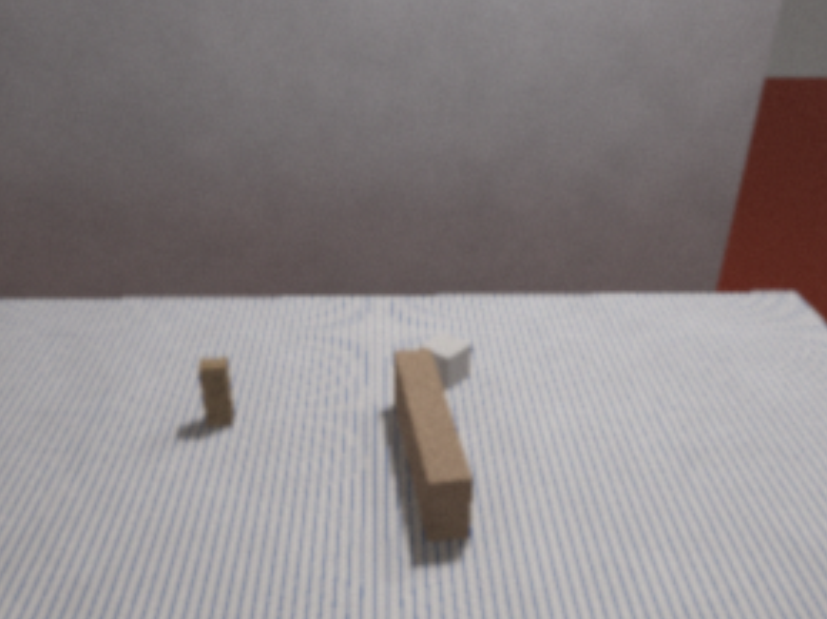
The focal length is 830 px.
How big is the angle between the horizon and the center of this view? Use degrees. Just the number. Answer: 28
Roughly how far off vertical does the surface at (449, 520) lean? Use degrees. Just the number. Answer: 0
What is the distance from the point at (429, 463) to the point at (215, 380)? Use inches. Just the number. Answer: 8.0
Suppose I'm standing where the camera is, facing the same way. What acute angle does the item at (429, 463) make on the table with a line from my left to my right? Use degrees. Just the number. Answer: 81
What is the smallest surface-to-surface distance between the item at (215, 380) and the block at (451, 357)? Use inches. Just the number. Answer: 6.6
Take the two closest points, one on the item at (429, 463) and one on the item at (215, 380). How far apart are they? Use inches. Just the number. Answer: 5.3
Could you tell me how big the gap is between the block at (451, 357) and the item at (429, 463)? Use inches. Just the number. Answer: 0.9
